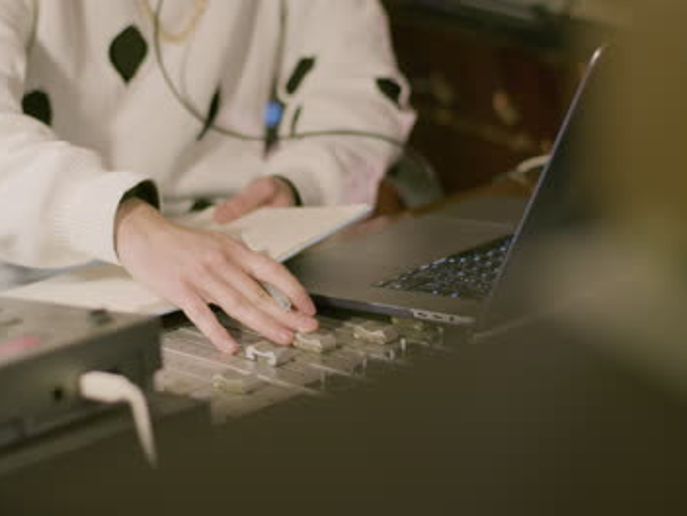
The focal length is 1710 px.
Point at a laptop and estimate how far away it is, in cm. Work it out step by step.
Position in the image: (455, 245)
Edges: (319, 303), (600, 81)
Apparent size = sqrt((600 - 319)^2 + (303 - 81)^2) = 358 px
Physical size: about 32.3 cm
Depth = focal length * physical size / apparent size = 1710 * 32.3 / 358 = 154.3 cm
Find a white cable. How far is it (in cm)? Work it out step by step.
Position in the image: (123, 395)
Edges: (92, 372), (157, 464)
Apparent size = sqrt((157 - 92)^2 + (464 - 372)^2) = 113 px
Physical size: about 7.1 cm
Depth = focal length * physical size / apparent size = 1710 * 7.1 / 113 = 107.4 cm
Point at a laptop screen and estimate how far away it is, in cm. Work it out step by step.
Position in the image: (549, 208)
Edges: (496, 331), (607, 49)
Apparent size = sqrt((607 - 496)^2 + (331 - 49)^2) = 303 px
Physical size: about 23.1 cm
Depth = focal length * physical size / apparent size = 1710 * 23.1 / 303 = 130.4 cm
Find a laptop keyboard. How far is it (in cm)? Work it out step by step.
Position in the image: (455, 272)
Edges: (377, 286), (504, 258)
Apparent size = sqrt((504 - 377)^2 + (286 - 258)^2) = 130 px
Physical size: about 11.6 cm
Depth = focal length * physical size / apparent size = 1710 * 11.6 / 130 = 152.6 cm
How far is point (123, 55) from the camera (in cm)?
185.1
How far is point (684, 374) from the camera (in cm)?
86.6
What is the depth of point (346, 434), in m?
0.846
